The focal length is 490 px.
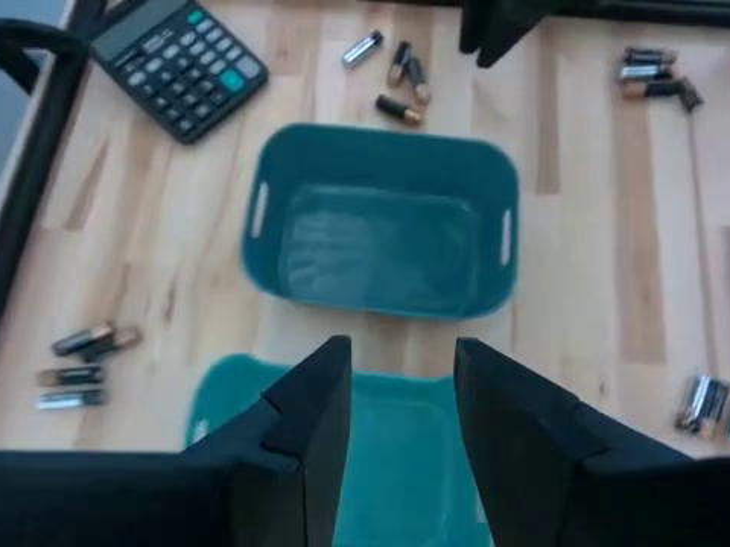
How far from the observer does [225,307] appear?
0.433 meters

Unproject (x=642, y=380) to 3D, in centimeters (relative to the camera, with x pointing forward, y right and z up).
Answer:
(41.5, 23.5, -9.1)

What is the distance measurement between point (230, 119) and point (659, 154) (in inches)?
16.65

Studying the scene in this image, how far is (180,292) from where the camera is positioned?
0.436 m

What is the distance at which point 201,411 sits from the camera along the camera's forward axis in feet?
1.108

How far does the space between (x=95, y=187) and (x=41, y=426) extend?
0.219 metres

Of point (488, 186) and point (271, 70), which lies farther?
point (271, 70)

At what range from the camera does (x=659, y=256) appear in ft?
1.471

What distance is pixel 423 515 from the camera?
0.379 meters

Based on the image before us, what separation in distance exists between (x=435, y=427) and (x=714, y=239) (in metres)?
0.313

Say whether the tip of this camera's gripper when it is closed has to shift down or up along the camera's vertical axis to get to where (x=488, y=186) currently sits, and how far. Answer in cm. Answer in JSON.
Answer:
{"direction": "up", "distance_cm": 9.4}

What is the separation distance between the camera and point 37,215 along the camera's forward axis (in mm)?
457

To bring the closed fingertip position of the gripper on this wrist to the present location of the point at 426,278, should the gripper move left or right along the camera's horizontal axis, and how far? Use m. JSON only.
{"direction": "right", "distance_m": 0.045}

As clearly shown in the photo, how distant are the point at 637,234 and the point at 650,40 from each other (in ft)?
0.741

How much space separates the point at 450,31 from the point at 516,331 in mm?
325

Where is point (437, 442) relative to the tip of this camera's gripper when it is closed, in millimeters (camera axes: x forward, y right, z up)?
(286, 49, -117)

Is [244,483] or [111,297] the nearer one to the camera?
[244,483]

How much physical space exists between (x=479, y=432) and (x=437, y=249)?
363 millimetres

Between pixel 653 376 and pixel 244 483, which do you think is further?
pixel 653 376

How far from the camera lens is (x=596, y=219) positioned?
459 millimetres

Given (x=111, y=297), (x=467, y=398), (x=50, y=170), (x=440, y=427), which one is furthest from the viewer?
(x=50, y=170)

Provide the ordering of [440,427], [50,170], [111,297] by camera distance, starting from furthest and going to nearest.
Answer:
[50,170], [111,297], [440,427]

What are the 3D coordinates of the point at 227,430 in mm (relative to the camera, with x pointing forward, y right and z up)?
(65, -18, -21)

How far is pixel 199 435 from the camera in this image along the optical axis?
0.339 metres

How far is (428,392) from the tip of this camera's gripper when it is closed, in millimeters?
288

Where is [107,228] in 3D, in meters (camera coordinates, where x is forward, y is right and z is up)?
(0.454, -0.240, 0.042)

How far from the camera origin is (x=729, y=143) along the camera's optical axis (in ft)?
1.585
